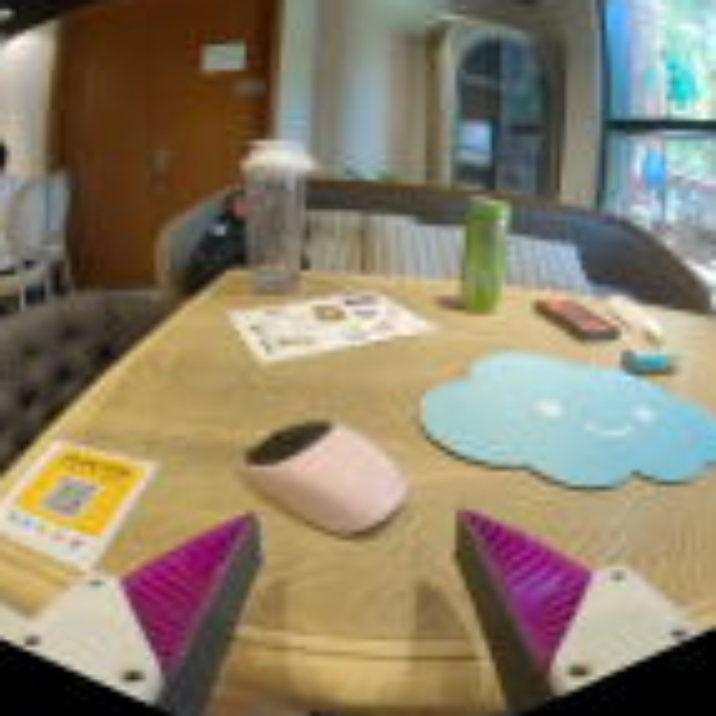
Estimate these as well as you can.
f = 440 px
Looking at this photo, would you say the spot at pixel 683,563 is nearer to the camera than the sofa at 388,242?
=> yes
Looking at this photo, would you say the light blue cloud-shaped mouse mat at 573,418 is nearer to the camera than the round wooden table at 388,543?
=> no
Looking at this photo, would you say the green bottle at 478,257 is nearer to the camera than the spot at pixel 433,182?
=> yes
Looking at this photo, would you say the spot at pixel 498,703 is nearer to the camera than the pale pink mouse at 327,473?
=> yes
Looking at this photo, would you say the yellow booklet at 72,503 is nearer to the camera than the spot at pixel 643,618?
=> no
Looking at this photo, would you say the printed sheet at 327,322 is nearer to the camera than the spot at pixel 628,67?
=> yes
